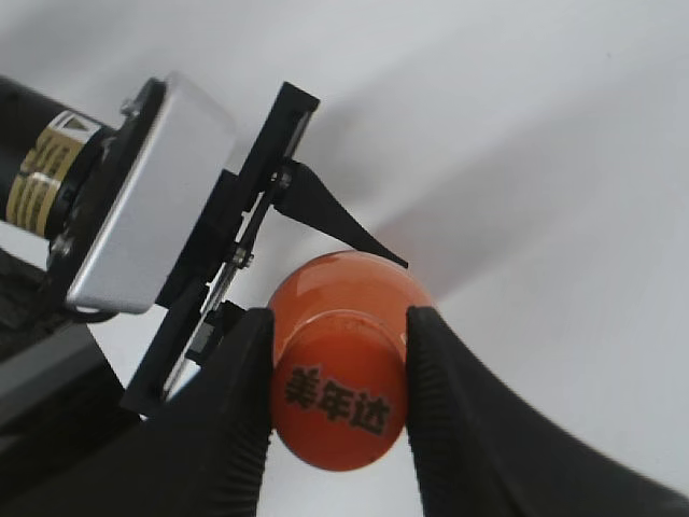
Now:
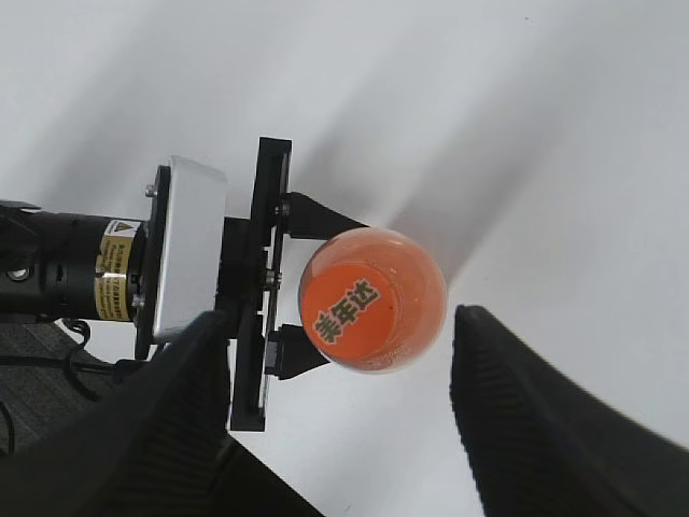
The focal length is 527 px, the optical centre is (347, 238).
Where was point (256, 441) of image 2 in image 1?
hidden
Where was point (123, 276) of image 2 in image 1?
[55, 184]
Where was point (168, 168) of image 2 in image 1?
[163, 86]
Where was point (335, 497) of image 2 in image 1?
hidden
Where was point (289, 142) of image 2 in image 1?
[316, 101]
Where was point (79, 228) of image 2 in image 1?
[18, 106]
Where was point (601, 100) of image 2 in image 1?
[648, 184]
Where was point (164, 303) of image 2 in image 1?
[96, 264]
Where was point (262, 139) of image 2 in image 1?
[286, 84]
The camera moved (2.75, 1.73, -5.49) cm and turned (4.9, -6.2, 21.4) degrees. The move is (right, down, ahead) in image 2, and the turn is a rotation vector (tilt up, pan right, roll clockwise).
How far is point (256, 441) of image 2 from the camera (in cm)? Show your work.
Match in image 1: hidden, so can't triangulate
Depth by eye ≈ 41.7 cm
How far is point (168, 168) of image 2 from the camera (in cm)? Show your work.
Match in image 1: (163, 86)
Lens distortion: small
Without the rotation = (163, 86) rotated by (-4.9, 6.2, -21.4) degrees = (194, 200)
Shift in y = 200 − 168 = 32 px
Pixels from centre = 200 − 238 = -38 px
Depth = (focal length × move down − pixels from centre × move ahead) / shift = (527 × 1.73 − (-38) × (-5.49)) / 32 = (911.71 − 208.62) / 32 = 703.09 / 32 = 22.0 cm
